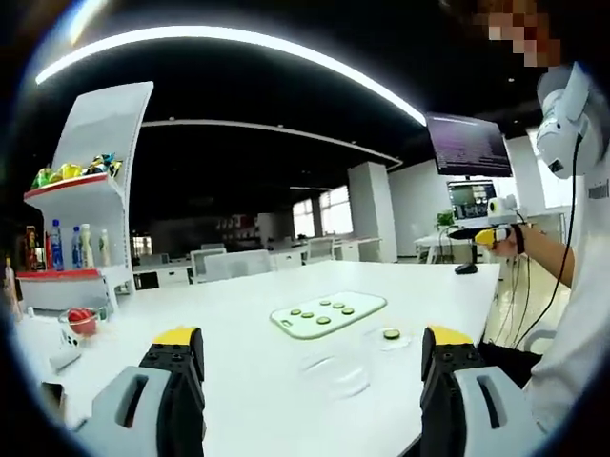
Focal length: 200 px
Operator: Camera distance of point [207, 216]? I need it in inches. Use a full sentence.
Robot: From the viewpoint of this photo, point [207, 216] is 153 in away.
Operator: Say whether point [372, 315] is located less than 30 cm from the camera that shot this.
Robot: no
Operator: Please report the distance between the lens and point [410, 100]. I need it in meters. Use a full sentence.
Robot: The depth of point [410, 100] is 2.28 m.
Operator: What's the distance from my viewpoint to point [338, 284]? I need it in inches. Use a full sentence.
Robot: Measured from the camera, point [338, 284] is 31 in away.
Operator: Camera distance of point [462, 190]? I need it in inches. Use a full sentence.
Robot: Point [462, 190] has a depth from the camera of 33 in.
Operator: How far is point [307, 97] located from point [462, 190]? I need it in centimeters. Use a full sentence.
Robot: The Euclidean distance from point [307, 97] to point [462, 190] measures 248 cm.
